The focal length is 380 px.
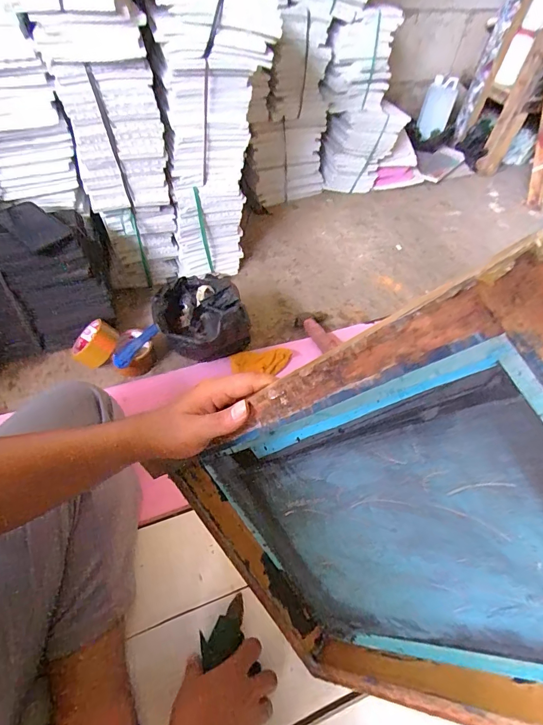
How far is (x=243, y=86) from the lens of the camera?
68.6cm

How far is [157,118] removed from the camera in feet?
2.24

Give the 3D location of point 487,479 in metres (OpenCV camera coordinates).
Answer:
(0.151, 0.081, 0.276)

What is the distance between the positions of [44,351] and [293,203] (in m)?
0.82

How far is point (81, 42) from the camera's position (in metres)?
0.55

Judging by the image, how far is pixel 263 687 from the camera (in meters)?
0.47

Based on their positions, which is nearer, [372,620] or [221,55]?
[372,620]

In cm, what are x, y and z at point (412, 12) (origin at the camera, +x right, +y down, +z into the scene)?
(39.3, -97.9, 105.2)

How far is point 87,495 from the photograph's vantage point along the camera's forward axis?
50.0 cm

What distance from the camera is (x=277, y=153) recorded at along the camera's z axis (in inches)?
42.64

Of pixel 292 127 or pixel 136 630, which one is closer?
pixel 136 630

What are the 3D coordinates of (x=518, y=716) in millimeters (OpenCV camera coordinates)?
(199, 285, 325)

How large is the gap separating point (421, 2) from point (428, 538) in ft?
4.47

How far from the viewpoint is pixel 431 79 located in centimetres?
126.2

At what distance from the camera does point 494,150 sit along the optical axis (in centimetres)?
123.5

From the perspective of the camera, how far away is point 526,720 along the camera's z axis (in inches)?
12.61

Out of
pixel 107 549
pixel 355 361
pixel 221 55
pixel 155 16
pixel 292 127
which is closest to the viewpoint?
pixel 355 361

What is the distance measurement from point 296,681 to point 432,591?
0.28 metres

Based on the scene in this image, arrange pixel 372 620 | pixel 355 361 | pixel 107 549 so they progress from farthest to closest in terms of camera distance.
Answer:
1. pixel 107 549
2. pixel 372 620
3. pixel 355 361

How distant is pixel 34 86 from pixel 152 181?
0.23 m

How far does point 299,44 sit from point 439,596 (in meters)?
1.08

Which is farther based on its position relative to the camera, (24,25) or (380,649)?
(24,25)

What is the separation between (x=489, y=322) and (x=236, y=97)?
2.327 feet
